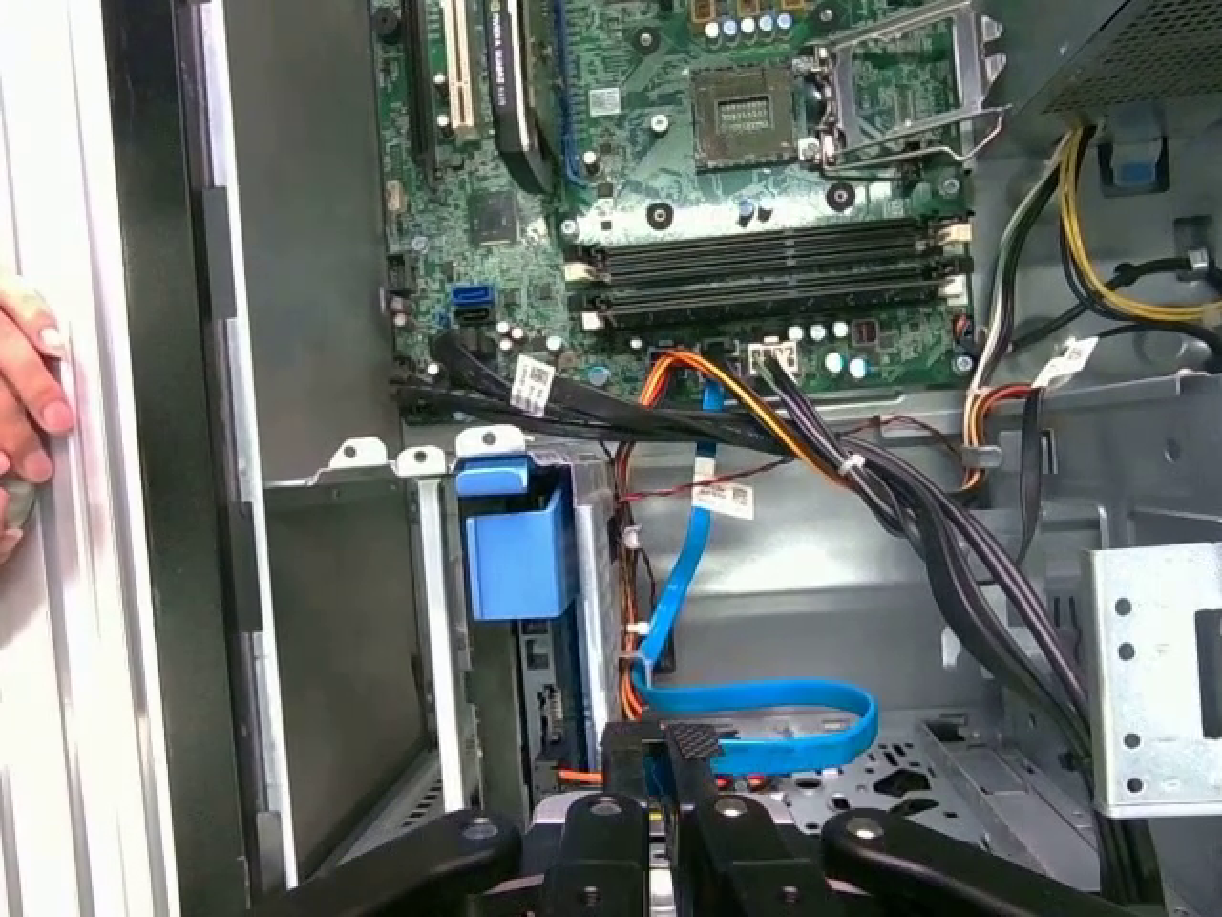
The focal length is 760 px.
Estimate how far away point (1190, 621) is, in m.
0.17
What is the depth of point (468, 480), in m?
0.18
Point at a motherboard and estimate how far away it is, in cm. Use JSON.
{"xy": [621, 182], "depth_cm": 32.3}
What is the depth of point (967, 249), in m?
0.31
